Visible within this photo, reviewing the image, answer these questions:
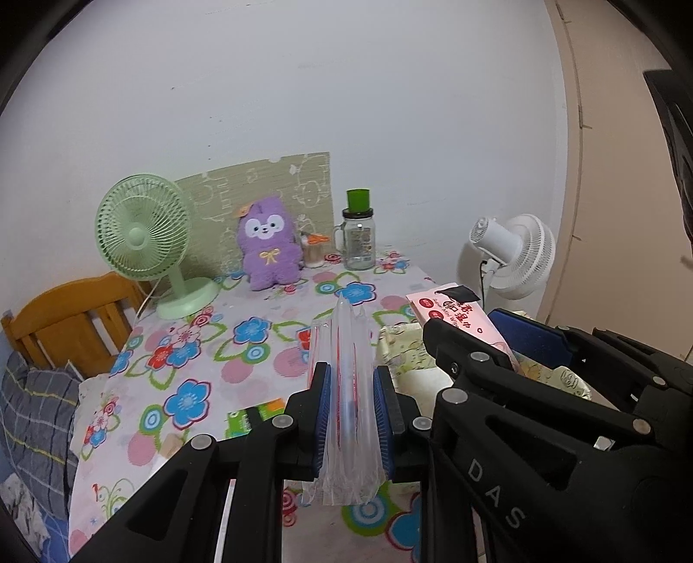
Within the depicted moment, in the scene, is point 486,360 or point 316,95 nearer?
point 486,360

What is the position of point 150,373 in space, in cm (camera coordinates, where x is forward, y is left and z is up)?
(36.2, 35.1, -12.4)

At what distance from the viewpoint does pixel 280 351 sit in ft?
1.35

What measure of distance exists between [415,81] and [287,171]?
1.498 ft

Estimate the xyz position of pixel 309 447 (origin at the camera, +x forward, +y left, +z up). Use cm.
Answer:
(6.9, 1.2, -4.2)

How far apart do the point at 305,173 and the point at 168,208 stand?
361 millimetres

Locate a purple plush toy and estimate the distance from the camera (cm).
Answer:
(269,245), 56.6 cm

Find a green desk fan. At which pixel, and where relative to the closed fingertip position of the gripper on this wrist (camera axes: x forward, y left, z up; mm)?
(147, 234), offset (240, 365, 158)

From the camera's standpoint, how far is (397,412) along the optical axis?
8.0cm

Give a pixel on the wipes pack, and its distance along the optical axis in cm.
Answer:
[455, 314], 14.2 cm

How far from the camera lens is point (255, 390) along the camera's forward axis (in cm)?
34.2

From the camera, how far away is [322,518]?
19.4cm

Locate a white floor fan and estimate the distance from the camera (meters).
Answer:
(516, 256), 0.693 meters

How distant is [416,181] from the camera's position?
27.99 inches

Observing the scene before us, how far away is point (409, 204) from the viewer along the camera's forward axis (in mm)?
742

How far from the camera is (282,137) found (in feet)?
1.83

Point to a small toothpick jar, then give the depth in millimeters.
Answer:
(313, 251), 646 millimeters

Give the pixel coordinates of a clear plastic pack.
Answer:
(347, 390)

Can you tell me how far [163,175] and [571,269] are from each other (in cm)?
155.5

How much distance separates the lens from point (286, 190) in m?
0.63

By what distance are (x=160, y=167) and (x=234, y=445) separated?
2.364 ft

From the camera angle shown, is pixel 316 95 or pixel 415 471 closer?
pixel 415 471

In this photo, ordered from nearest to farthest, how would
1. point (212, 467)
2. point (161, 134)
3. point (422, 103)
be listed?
1. point (212, 467)
2. point (161, 134)
3. point (422, 103)
